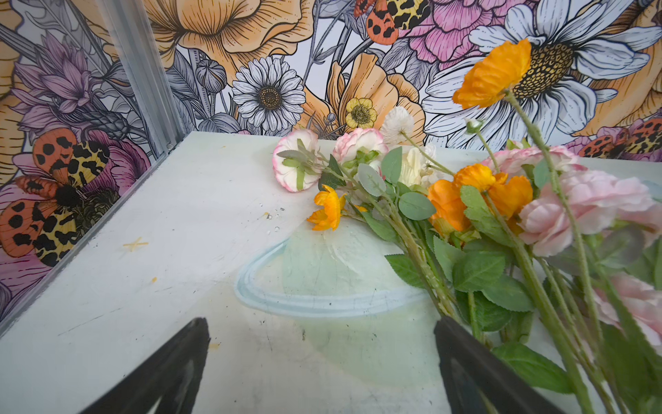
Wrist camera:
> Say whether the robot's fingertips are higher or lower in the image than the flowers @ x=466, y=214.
Lower.
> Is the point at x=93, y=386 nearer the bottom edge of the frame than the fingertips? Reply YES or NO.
YES.
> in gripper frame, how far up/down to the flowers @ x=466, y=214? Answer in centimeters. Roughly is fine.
Down by 3 centimeters.
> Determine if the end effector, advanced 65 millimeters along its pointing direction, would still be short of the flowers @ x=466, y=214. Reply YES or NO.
YES.
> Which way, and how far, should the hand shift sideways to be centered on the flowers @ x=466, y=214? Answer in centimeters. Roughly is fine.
Right by 14 centimeters.
